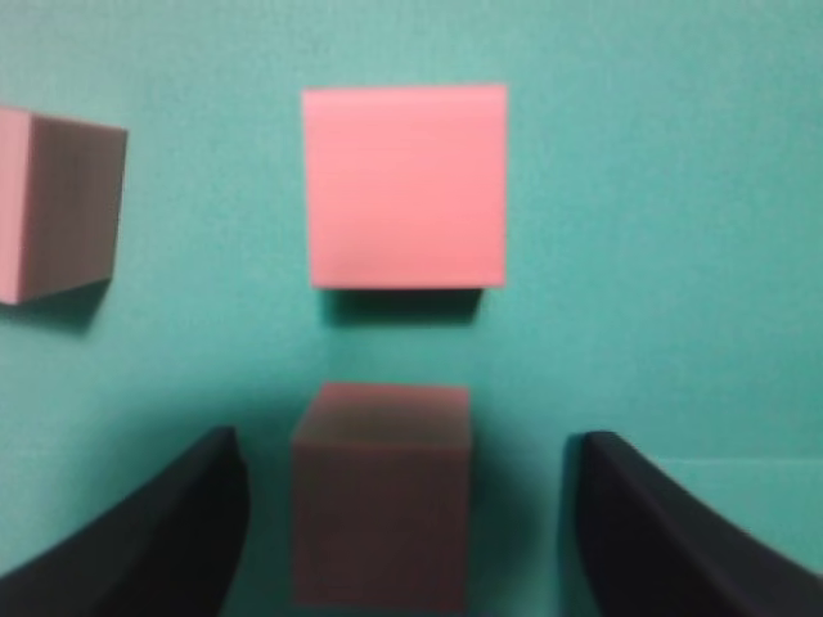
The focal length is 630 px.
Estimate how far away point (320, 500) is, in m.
0.106
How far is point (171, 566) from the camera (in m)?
0.073
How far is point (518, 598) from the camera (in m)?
0.139
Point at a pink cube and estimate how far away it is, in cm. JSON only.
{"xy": [406, 161], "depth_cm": 9.5}
